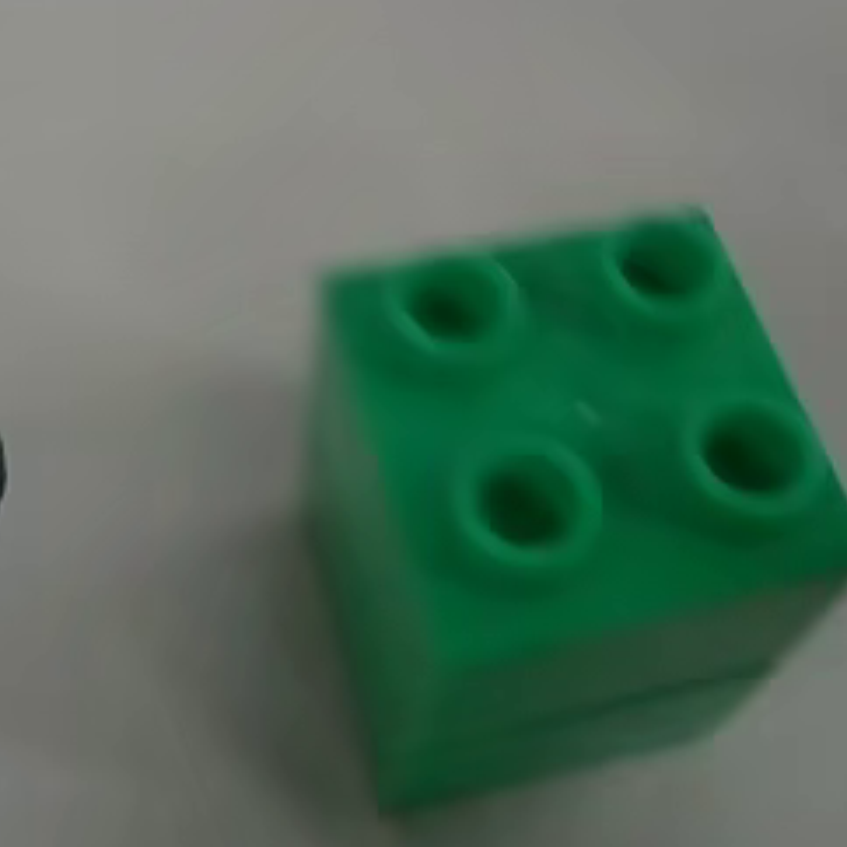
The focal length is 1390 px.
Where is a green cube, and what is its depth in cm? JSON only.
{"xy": [582, 519], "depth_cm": 9.5}
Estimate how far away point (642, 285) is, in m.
0.106
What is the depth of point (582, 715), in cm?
10.7
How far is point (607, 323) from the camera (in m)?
0.104
